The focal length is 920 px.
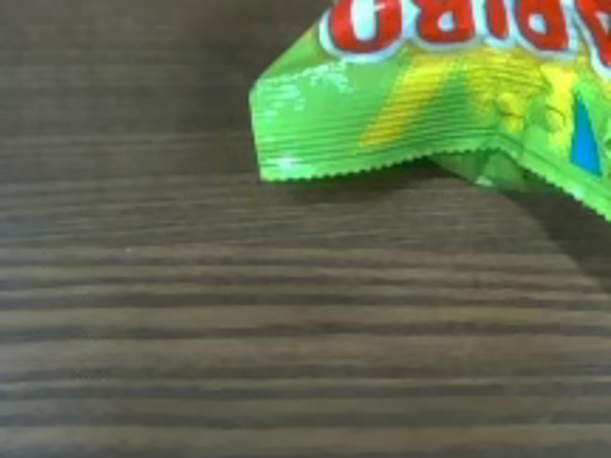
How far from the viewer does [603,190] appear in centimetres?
19.6

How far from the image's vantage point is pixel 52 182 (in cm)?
24.3

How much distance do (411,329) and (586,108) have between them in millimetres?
72

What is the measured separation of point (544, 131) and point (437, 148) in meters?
0.034

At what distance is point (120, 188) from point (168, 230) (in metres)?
0.017

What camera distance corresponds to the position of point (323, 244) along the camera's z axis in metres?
0.240

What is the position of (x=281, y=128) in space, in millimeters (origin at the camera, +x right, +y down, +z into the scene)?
(-5, -25, 231)

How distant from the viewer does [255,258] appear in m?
0.237

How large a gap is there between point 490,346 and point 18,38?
0.490 ft

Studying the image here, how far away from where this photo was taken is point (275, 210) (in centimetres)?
24.4

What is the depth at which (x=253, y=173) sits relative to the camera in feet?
0.813

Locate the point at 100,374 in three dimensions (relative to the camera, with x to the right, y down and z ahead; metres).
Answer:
(-0.044, 0.032, 0.223)

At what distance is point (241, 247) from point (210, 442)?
48 mm

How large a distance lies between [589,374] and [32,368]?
0.431ft

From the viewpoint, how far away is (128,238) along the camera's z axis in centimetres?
23.8

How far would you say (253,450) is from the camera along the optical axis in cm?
21.7

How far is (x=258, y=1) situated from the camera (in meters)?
0.273

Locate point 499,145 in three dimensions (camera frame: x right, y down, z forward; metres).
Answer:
(0.050, -0.021, 0.231)
